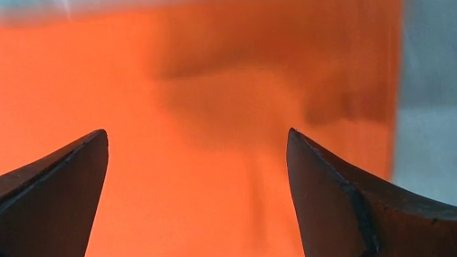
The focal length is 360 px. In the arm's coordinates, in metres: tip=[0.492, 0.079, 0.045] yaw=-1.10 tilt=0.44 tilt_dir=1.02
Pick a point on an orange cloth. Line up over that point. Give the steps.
Orange cloth: pixel (197, 78)
Spot straight below the gripper: (210, 108)
Error right in the picture: about -0.006 m
Error up in the picture: about 0.015 m
Picture right, in the arm's axes = (cos(yaw), sin(yaw)) = (cos(-1.10), sin(-1.10)) = (0.454, -0.891)
Picture up, in the arm's axes = (-sin(yaw), cos(yaw)) = (0.891, 0.454)
Move = error right * picture right + error up * picture up = -0.006 * (0.454, -0.891) + 0.015 * (0.891, 0.454) = (0.011, 0.012) m
New position = tip + move = (0.492, 0.079) + (0.011, 0.012) = (0.503, 0.091) m
Distance to move = sqrt(0.011^2 + 0.012^2) = 0.016 m
Already lined up (within 0.02 m)? 0.016 < 0.02, so yes
